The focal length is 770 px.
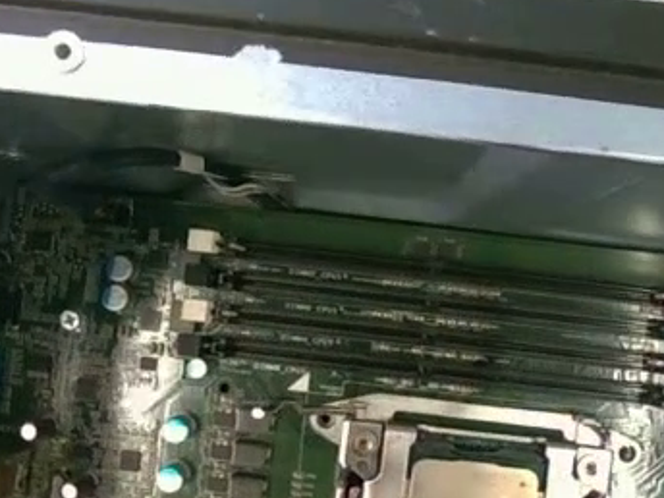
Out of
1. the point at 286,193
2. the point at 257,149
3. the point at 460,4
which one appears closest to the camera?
the point at 460,4

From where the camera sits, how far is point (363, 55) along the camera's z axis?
0.091 m

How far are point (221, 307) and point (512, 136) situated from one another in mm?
152

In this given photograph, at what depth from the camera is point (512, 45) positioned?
89 mm

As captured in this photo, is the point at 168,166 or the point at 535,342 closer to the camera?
the point at 168,166

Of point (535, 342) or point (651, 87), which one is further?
point (535, 342)

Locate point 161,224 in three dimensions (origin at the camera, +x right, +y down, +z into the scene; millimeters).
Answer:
(-53, -7, 240)

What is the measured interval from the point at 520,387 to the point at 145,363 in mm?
116

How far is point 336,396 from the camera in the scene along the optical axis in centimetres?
23.5

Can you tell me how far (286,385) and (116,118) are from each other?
0.347 feet

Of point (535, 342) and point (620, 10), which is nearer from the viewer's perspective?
point (620, 10)

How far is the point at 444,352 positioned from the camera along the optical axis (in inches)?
9.22

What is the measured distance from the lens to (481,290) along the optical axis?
0.772 feet

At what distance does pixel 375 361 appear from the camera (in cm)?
23.4

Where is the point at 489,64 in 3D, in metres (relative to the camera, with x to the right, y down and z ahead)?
(0.018, -0.021, 0.091)

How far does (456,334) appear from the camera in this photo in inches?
9.21

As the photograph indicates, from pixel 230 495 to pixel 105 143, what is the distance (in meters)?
0.111

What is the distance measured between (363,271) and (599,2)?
0.501 feet

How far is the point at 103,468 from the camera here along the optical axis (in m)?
0.234

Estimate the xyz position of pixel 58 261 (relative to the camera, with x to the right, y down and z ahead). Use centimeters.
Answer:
(-8.5, 0.4, 24.0)

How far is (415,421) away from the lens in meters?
0.231

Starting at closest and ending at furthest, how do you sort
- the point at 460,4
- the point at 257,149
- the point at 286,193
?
the point at 460,4 → the point at 257,149 → the point at 286,193

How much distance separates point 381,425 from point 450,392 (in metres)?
0.024
